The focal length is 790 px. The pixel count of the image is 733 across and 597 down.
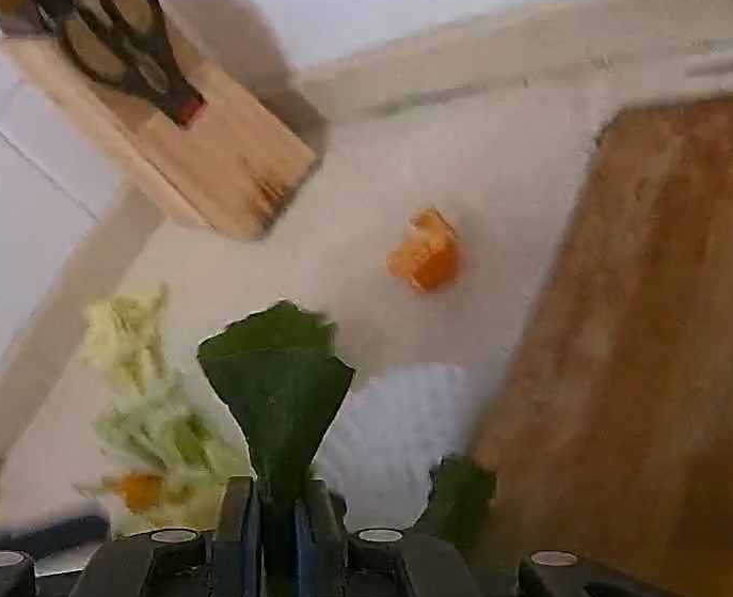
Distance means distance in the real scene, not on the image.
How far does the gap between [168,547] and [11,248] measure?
57.3cm

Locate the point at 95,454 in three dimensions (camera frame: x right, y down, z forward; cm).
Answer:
(-17.6, 10.2, 49.1)

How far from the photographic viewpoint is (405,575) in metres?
0.09

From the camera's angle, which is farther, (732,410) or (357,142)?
(357,142)

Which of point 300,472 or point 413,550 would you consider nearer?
point 413,550

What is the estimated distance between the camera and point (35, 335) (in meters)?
0.60

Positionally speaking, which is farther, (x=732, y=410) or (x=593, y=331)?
(x=593, y=331)

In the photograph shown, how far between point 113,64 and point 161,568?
16.33 inches

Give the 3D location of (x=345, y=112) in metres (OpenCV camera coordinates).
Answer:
(-0.014, -0.131, 0.550)

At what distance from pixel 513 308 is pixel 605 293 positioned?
2.52 inches

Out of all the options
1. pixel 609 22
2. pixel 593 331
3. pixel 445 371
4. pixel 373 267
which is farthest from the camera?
pixel 373 267

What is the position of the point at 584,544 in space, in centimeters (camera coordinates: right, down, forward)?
(6.5, 7.2, 22.2)

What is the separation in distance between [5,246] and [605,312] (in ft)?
1.63

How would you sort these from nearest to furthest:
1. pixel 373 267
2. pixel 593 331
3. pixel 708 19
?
pixel 593 331 → pixel 708 19 → pixel 373 267

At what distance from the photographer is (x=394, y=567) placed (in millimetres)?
95

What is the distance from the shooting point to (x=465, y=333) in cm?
34.6

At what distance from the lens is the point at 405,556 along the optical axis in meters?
0.09

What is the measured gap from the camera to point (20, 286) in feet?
1.98

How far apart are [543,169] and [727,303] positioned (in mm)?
159

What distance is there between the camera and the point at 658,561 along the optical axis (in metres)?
0.20

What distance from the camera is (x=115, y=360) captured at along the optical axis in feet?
1.74

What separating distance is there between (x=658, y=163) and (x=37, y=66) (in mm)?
389

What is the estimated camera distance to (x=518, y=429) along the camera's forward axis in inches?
10.42
